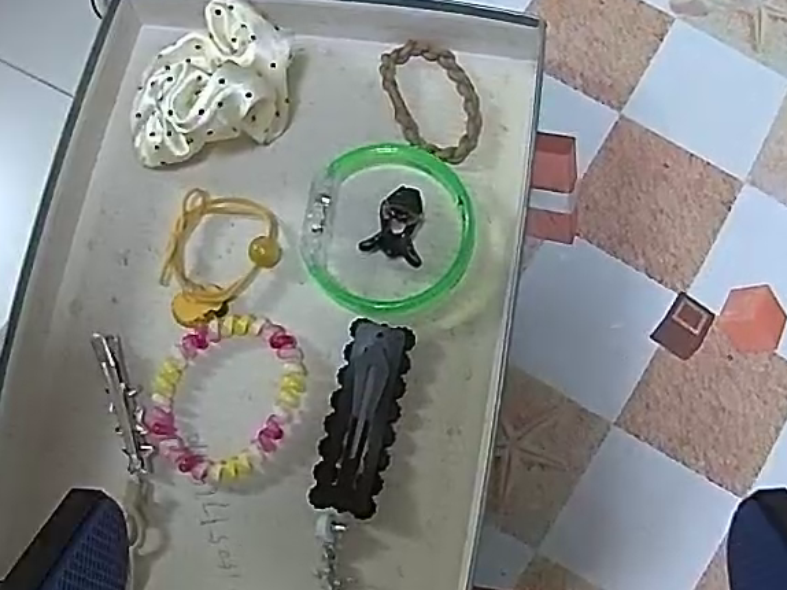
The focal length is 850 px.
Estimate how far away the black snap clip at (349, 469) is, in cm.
35.6
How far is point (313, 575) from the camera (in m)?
0.333
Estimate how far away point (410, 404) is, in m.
0.353
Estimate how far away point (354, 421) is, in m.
0.345
